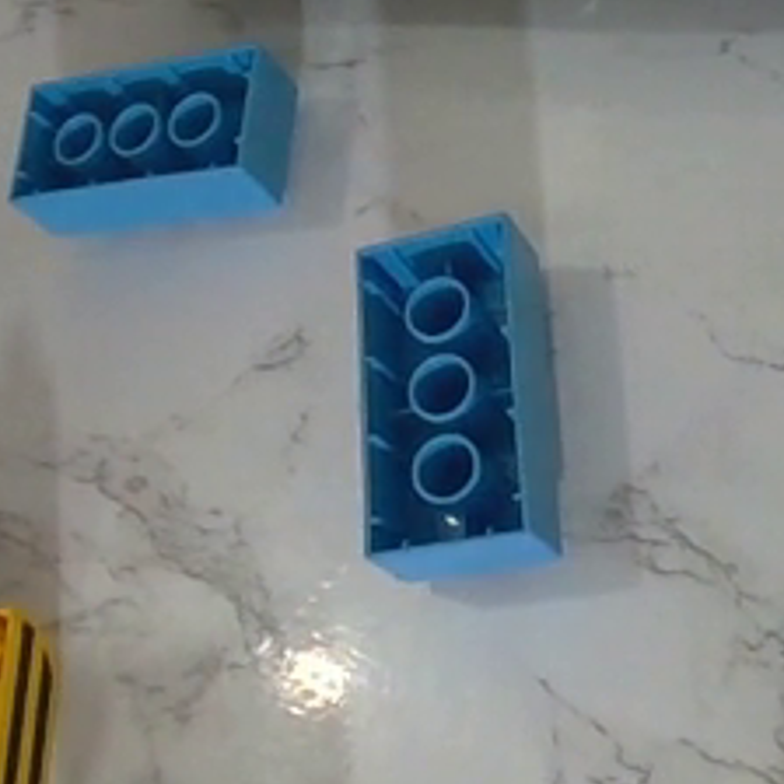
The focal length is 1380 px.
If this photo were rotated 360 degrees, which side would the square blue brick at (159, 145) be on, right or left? Left
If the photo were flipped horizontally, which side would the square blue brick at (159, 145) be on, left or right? Right
